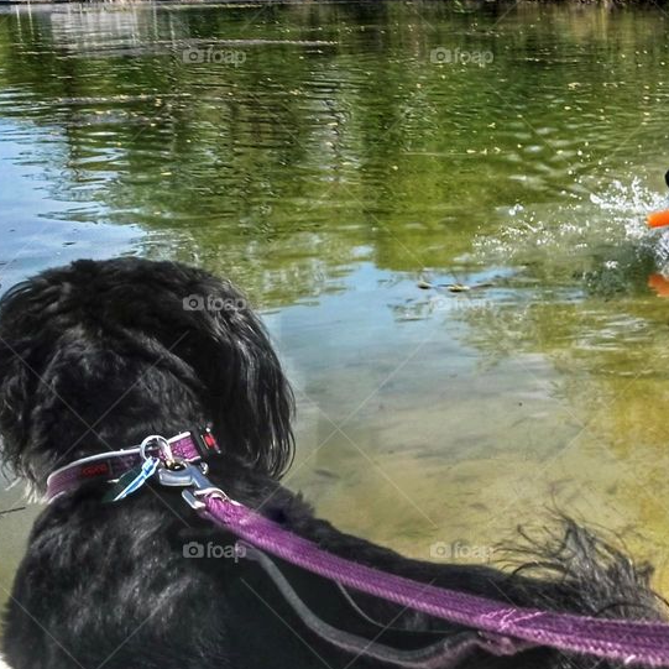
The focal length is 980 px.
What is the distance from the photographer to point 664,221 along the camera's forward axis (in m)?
6.80

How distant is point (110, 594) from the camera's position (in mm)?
1972

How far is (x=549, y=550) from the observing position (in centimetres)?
164

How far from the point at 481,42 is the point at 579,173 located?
45.7ft

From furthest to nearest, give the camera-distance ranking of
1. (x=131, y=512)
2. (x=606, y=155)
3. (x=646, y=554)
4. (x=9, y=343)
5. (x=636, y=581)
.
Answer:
(x=606, y=155)
(x=646, y=554)
(x=9, y=343)
(x=131, y=512)
(x=636, y=581)

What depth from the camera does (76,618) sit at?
202cm

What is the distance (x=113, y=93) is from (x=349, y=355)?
1212cm

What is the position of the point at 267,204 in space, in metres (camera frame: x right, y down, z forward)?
(-0.58, -1.14, 8.65)

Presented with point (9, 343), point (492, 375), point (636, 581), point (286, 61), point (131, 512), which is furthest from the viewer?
point (286, 61)

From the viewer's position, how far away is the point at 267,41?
24587 mm

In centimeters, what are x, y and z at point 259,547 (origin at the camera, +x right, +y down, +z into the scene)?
(-13, 38, 179)

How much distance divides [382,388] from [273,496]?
9.11 ft

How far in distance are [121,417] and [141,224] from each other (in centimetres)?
590

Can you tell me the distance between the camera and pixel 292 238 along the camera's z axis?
755cm

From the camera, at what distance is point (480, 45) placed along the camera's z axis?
21564 mm

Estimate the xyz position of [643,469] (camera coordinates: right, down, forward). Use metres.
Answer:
(1.30, 0.57, 4.08)

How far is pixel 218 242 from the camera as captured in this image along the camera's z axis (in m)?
7.39

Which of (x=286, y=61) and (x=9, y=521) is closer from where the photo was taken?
(x=9, y=521)

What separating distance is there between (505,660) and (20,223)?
740cm

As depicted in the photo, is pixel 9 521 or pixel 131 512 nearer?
pixel 131 512

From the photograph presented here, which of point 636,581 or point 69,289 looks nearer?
point 636,581

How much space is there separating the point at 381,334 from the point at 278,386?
9.94 ft

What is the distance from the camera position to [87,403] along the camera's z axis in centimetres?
229
